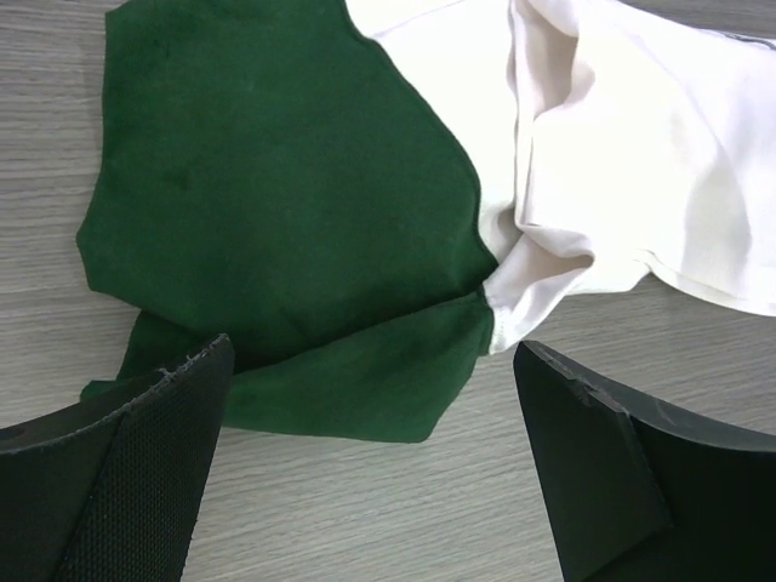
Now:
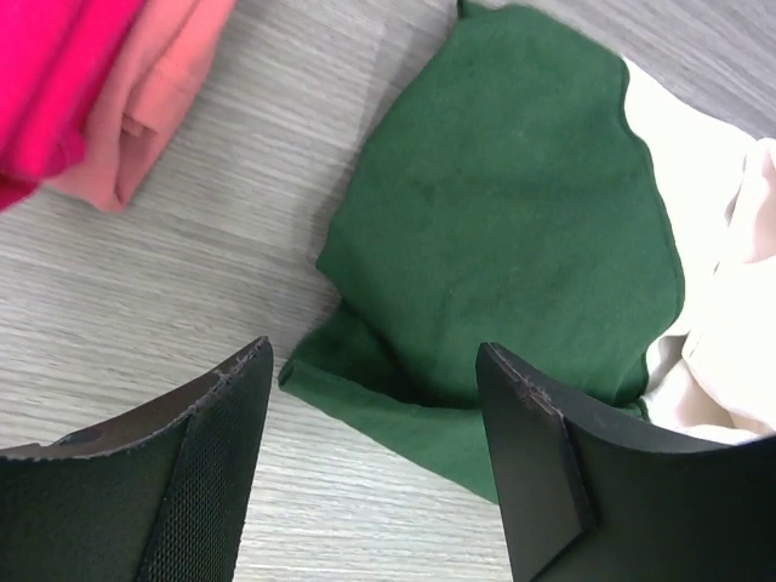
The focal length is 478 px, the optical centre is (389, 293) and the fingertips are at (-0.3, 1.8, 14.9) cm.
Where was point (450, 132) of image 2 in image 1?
[180, 115]
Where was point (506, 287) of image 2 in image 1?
[285, 233]
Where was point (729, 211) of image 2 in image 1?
[510, 70]
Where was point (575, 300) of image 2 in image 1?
[355, 215]
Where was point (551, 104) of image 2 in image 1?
[270, 47]
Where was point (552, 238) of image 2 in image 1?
[312, 168]
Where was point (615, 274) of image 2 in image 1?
[387, 175]
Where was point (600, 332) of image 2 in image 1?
[397, 236]
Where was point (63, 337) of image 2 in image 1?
out of view
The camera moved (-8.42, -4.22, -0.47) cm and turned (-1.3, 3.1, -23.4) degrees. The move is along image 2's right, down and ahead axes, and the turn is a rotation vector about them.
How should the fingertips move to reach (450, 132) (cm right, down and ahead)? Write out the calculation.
In image 1: (180, 115)
Lens distortion: small
With the camera's turn undone = (180, 115) rotated by (1.3, -3.1, 23.4) degrees = (241, 23)
Parallax in x = 241 − 450 = -209 px
Pixels from centre = 241 − 389 = -148 px
Depth = (focal length × move right − pixels from centre × move ahead) / parallax = (478 × (-8.42) − (-148) × (-0.47)) / (-209) = (-4024.76 − 69.56) / (-209) = -4094.32 / (-209) = 19.6 cm
Right of the camera = (x − centre x) × depth / focal length = (450 − 389) × 19.6 / 478 = 2.5 cm
Down from the camera = (y − centre y) × depth / focal length = (132 − 293) × 19.6 / 478 = -6.6 cm
From the fingertips = (right, down, depth) − fingertips = (2.5, -6.6, 19.6) − (-0.3, 1.8, 14.9) = (2.8, -8.4, 4.7) cm
Between the fingers? no
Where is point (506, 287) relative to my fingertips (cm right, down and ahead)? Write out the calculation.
In image 1: (285, 233)
Lens distortion: small
With the camera's turn undone = (285, 233) rotated by (1.3, -3.1, 23.4) degrees = (293, 179)
Parallax in x = 293 − 506 = -213 px
Pixels from centre = 293 − 389 = -96 px
Depth = (focal length × move right − pixels from centre × move ahead) / parallax = (478 × (-8.42) − (-96) × (-0.47)) / (-213) = (-4024.76 − 45.12) / (-213) = -4069.88 / (-213) = 19.1 cm
Right of the camera = (x − centre x) × depth / focal length = (506 − 389) × 19.1 / 478 = 4.7 cm
Down from the camera = (y − centre y) × depth / focal length = (287 − 293) × 19.1 / 478 = -0.2 cm
From the fingertips = (right, down, depth) − fingertips = (4.7, -0.2, 19.1) − (-0.3, 1.8, 14.9) = (5.0, -2.0, 4.2) cm
Between the fingers? no
